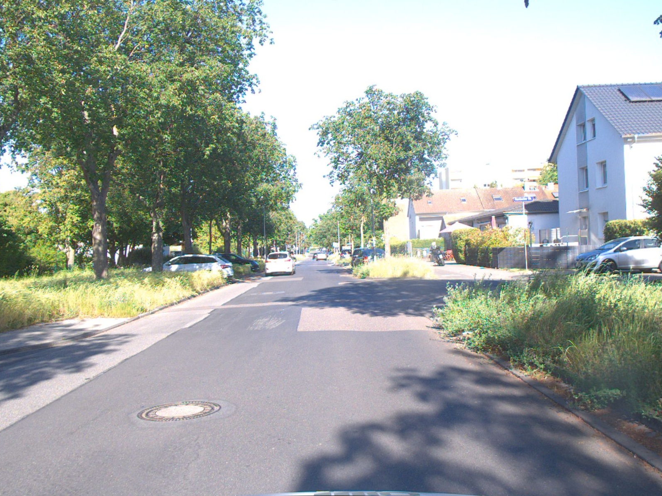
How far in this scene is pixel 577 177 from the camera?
41.9m

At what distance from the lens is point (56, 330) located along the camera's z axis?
47.1 feet

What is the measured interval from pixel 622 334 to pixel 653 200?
457 inches

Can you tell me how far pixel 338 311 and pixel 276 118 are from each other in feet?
90.3

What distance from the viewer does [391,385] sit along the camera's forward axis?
7530mm

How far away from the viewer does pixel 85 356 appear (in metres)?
10.5

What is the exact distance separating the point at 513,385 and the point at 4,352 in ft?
27.9

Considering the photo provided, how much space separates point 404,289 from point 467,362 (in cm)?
1403

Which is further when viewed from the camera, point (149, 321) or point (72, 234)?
point (72, 234)

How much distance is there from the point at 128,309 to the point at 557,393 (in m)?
12.7

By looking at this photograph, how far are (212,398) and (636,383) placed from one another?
13.4 feet

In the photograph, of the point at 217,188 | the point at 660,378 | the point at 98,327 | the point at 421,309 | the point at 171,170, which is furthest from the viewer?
the point at 217,188

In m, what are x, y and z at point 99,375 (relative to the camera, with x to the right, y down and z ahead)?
(-2.99, 1.56, 8.62)

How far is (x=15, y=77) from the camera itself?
50.2 ft

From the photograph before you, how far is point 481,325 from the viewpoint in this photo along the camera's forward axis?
33.9ft

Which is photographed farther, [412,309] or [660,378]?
[412,309]

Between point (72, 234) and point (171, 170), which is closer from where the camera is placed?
point (171, 170)

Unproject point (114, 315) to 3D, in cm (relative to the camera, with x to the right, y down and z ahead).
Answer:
(-553, 164, 1708)

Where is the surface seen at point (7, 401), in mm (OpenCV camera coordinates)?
(-3535, 1596, 7308)

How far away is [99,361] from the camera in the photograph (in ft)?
32.4

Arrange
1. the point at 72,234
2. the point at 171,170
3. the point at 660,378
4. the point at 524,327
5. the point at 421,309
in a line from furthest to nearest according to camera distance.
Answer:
the point at 72,234
the point at 171,170
the point at 421,309
the point at 524,327
the point at 660,378

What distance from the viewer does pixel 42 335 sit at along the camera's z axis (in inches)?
531

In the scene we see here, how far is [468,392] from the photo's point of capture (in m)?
7.19
